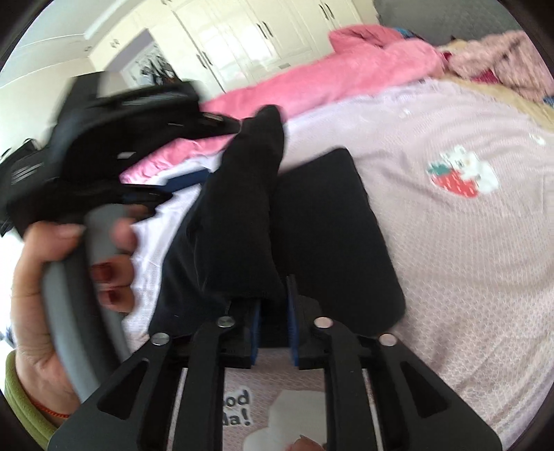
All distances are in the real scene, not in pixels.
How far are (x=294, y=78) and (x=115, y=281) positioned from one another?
19.93 inches

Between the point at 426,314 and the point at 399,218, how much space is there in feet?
0.316

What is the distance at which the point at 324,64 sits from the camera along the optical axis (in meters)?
0.391

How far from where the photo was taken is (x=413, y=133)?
241 millimetres

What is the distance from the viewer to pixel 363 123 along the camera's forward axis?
0.309m

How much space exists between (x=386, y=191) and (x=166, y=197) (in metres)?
0.215

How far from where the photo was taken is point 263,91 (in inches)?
16.98

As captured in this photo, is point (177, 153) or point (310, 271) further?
point (177, 153)

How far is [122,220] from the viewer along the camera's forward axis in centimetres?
9.7

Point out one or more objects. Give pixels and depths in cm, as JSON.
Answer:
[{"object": "pink quilt", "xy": [346, 66], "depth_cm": 36.9}]

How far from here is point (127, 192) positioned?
0.131 meters

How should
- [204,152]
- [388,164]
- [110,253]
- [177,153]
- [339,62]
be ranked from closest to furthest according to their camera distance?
[110,253] → [388,164] → [339,62] → [204,152] → [177,153]

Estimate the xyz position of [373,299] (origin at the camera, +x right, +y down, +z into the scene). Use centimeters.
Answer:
(6.2, 4.5, 11.9)

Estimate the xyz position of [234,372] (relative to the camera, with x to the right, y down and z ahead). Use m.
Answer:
(-0.031, 0.110, 0.134)

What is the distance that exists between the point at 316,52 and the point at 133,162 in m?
2.751

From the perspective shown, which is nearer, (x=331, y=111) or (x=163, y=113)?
(x=163, y=113)

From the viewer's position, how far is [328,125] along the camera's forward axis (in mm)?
351

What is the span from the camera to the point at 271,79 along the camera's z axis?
17.51 inches
